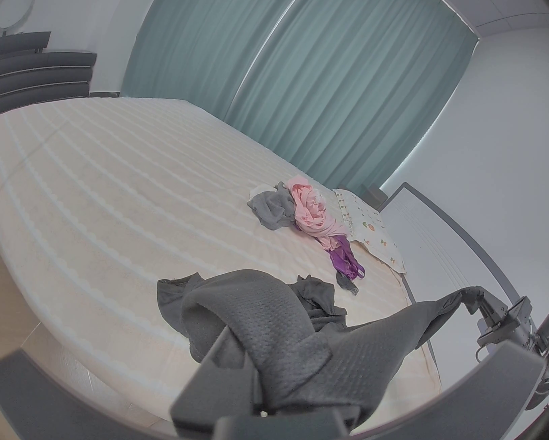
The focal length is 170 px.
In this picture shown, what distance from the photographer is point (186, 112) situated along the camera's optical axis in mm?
979

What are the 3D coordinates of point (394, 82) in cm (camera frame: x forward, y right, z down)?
(110.7, 110.1, -119.8)

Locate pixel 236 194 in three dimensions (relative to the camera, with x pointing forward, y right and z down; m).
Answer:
(0.587, -0.130, -0.086)

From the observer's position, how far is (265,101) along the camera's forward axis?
1.40m

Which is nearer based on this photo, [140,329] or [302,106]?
[140,329]

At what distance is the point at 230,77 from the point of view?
51.33 inches

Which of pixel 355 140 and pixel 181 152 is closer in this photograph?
pixel 181 152

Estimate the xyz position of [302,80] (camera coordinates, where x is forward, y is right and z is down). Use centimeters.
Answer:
(125.6, 26.3, -120.9)

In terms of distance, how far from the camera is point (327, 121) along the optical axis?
4.639 ft

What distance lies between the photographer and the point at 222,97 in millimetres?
1413

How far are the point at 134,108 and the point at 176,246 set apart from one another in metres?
0.86

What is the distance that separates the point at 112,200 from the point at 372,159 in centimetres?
190.6

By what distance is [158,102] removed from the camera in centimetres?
86.9

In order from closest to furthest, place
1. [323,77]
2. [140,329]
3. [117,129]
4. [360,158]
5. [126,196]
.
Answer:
[140,329] → [126,196] → [117,129] → [323,77] → [360,158]

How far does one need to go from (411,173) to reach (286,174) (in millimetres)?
1151

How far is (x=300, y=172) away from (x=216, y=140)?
0.68m

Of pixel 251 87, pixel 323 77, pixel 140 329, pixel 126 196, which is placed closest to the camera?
pixel 140 329

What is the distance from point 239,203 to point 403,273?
1.01 meters

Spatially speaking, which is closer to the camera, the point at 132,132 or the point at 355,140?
the point at 132,132

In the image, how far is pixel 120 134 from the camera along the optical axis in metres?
0.44

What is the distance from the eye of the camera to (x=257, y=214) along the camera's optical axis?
0.57 m

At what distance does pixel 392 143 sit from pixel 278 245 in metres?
1.66

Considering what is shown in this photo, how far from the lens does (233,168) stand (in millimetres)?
724
